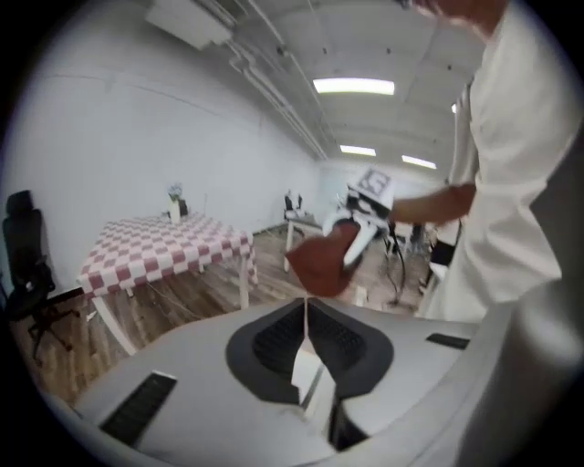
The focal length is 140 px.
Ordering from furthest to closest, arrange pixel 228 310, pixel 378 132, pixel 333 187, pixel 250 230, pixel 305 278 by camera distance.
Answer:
1. pixel 333 187
2. pixel 378 132
3. pixel 250 230
4. pixel 228 310
5. pixel 305 278

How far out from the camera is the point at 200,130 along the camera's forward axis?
1.367 metres

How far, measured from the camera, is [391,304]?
133.7 centimetres

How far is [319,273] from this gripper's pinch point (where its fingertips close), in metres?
0.086

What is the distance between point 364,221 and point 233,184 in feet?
7.941

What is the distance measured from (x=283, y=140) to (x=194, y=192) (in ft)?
8.217

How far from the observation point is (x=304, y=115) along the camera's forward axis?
3033 millimetres

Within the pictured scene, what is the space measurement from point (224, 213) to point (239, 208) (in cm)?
34.0

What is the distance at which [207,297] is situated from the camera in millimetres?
998

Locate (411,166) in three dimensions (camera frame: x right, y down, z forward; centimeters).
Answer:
(430.4, -245.2, 419.1)

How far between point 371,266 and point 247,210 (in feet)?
8.376

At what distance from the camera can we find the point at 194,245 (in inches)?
23.65

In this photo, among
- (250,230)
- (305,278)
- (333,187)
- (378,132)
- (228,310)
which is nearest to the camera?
(305,278)

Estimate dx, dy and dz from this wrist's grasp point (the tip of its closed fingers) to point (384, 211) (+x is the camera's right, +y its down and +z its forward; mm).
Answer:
(140, -86, 110)

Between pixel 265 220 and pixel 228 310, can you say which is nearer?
pixel 228 310

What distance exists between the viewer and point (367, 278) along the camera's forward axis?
186.1 cm

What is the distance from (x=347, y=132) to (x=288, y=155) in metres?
2.484

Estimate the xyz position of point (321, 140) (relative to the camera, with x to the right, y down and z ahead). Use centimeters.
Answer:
(77.4, -336.5, 459.4)

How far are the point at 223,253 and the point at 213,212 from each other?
5.182 ft

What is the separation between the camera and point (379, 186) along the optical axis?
0.725 ft

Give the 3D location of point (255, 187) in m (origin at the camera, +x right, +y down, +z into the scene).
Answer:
(-0.916, -0.861, 2.659)

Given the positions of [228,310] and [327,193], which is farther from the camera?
[327,193]

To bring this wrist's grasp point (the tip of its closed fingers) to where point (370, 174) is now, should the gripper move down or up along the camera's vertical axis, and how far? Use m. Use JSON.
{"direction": "up", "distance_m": 0.158}

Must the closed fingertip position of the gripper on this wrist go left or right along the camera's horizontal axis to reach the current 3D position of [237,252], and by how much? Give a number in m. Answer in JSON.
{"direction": "left", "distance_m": 0.400}

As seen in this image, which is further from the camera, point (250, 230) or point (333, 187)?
point (333, 187)

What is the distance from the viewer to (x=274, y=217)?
3.423 m

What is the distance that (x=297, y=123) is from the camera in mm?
2747
